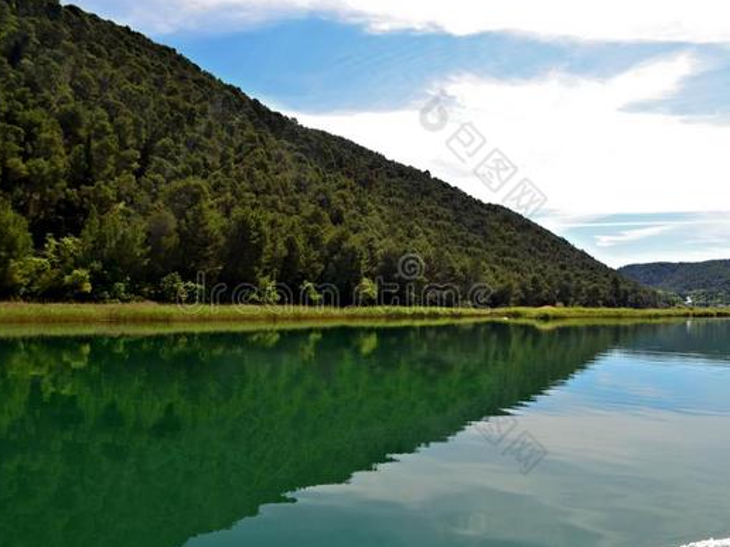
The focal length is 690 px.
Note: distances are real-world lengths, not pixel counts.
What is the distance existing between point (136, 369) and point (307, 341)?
20732 millimetres

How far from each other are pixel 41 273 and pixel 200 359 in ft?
99.6

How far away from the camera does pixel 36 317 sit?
4880 centimetres

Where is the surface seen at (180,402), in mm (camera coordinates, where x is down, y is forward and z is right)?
(3884, 20812, -5569)

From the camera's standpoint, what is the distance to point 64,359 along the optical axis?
29.8m

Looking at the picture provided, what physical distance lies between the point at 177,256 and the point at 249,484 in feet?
203

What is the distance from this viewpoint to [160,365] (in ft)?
97.2

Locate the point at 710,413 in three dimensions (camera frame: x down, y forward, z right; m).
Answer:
(4.61, 23.19, 11.38)

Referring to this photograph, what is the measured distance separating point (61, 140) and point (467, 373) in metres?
63.1

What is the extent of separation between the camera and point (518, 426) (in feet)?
63.3

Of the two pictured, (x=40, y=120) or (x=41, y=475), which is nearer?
(x=41, y=475)

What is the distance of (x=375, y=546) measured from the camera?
9.68 metres

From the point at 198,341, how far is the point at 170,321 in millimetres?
15526

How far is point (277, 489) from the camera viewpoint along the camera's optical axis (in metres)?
12.3

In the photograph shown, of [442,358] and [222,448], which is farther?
[442,358]

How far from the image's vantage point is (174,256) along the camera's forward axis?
7131cm

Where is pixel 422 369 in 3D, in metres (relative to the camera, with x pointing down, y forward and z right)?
(4.52, 32.68, 2.68)

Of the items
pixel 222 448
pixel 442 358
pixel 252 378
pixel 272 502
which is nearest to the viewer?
pixel 272 502

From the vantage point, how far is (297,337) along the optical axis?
51510 millimetres

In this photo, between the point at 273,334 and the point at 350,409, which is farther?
the point at 273,334

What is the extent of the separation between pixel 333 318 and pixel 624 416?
190 ft

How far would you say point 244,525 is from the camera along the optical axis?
10.4 m

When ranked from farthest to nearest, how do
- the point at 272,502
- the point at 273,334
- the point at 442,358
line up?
the point at 273,334 → the point at 442,358 → the point at 272,502
